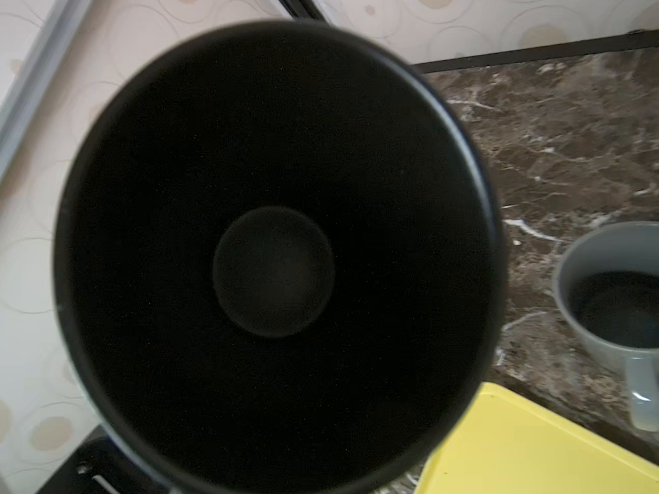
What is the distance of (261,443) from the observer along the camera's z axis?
79 millimetres

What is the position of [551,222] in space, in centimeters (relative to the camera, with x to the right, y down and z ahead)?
(22.6, -2.4, 39.1)

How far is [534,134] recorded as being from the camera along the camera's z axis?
43.8 centimetres

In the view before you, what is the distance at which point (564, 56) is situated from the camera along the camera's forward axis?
0.46m

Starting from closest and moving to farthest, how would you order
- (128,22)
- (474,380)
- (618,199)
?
(474,380)
(618,199)
(128,22)

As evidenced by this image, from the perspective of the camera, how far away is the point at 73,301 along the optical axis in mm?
57

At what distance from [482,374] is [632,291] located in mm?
342

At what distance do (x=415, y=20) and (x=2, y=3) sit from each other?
1.779 feet

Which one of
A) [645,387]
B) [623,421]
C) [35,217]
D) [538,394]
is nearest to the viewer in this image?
[645,387]

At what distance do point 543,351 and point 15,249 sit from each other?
0.63m

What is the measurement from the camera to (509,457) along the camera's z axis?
332 millimetres

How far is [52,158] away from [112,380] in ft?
1.65

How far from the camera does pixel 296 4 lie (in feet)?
1.91

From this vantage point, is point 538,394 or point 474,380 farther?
point 538,394

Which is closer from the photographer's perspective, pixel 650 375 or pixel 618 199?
pixel 650 375

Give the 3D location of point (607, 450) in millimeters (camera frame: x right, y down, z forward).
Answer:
(216, 151, 299)

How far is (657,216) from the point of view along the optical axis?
1.130ft

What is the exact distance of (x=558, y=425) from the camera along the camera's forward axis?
0.32m

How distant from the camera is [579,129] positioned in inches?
16.18

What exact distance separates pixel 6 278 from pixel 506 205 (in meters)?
0.64

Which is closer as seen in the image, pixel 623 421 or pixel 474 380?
pixel 474 380

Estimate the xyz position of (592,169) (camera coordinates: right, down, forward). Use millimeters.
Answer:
(263, -73, 388)

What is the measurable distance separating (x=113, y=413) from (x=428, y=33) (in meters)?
0.64
